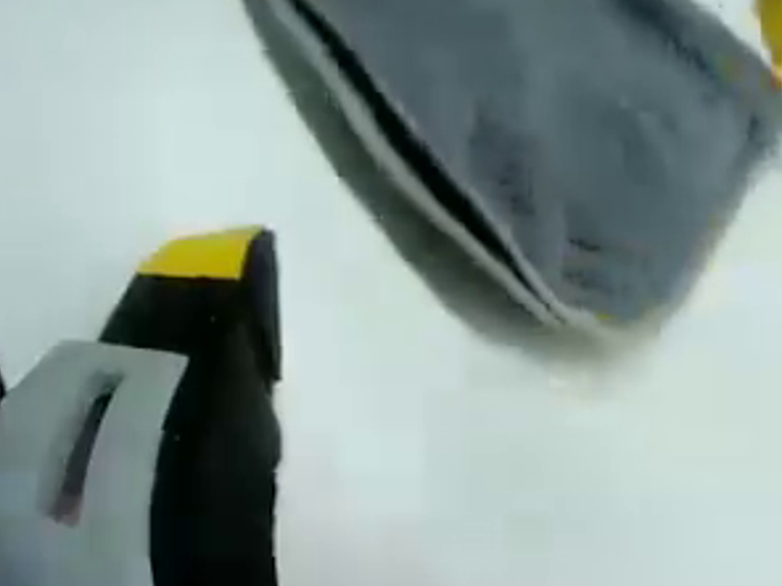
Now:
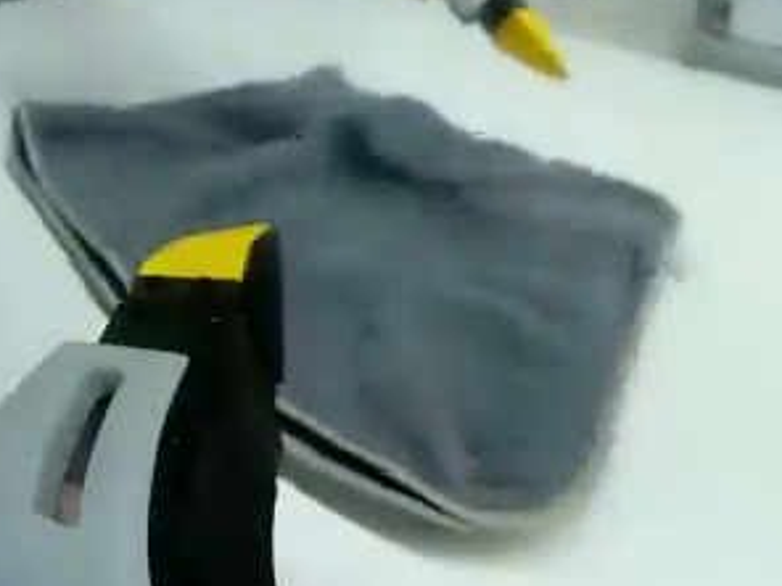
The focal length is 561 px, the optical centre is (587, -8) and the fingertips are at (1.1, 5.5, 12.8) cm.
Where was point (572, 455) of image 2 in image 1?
[654, 285]
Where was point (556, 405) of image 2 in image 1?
[657, 227]
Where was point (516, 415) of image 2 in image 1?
[620, 223]
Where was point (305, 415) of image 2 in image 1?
[416, 136]
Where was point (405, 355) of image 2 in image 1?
[535, 116]
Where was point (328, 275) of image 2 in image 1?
[481, 11]
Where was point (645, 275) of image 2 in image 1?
[757, 147]
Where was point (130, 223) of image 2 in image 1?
out of view
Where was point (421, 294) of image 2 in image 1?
[563, 68]
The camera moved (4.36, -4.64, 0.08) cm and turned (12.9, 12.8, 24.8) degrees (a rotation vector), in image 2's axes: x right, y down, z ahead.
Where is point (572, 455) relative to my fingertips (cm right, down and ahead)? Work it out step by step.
Same point in image 1: (654, 285)
Lens distortion: too large to triangulate
Estimated depth ≈ 15.8 cm
Right of the camera ≈ -0.6 cm
Down from the camera ≈ 17.5 cm
From the fingertips = (right, down, depth) - fingertips = (-0.6, 17.5, 15.8) - (1.1, 5.5, 12.8) = (-1.7, 12.0, 3.0) cm
Between the fingers? no
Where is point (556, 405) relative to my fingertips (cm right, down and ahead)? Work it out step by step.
Same point in image 1: (657, 227)
Lens distortion: too large to triangulate
Estimated depth ≈ 18.6 cm
Right of the camera ≈ -1.3 cm
Down from the camera ≈ 17.1 cm
From the fingertips = (right, down, depth) - fingertips = (-1.3, 17.1, 18.6) - (1.1, 5.5, 12.8) = (-2.4, 11.6, 5.8) cm
Between the fingers? no
